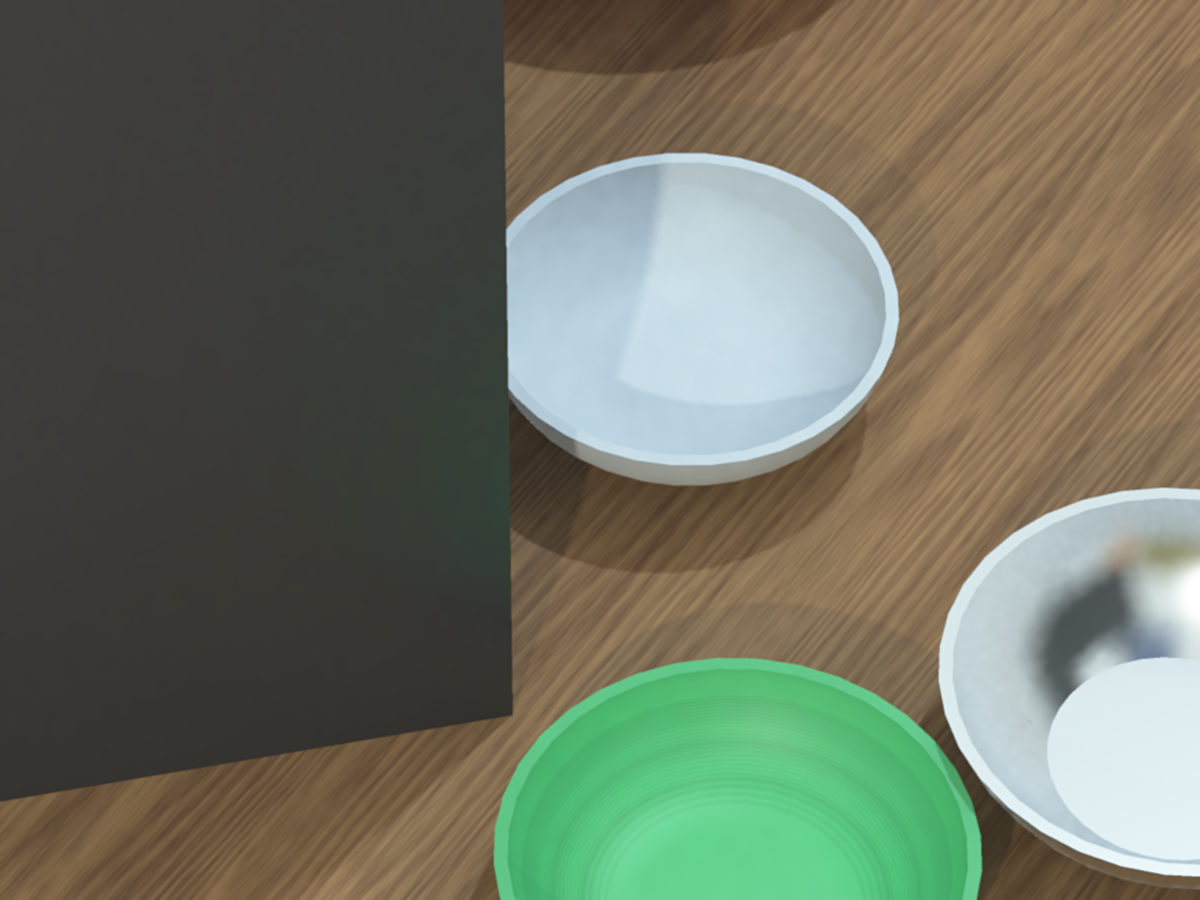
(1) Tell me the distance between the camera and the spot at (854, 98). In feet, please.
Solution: It's about 4.5 feet away.
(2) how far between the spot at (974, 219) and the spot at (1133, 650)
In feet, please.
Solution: 0.5 feet
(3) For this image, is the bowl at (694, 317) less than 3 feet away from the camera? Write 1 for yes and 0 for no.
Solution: 0
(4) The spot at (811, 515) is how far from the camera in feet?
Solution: The depth is 4.2 feet.
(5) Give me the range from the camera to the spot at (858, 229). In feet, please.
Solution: The depth is 4.3 feet.
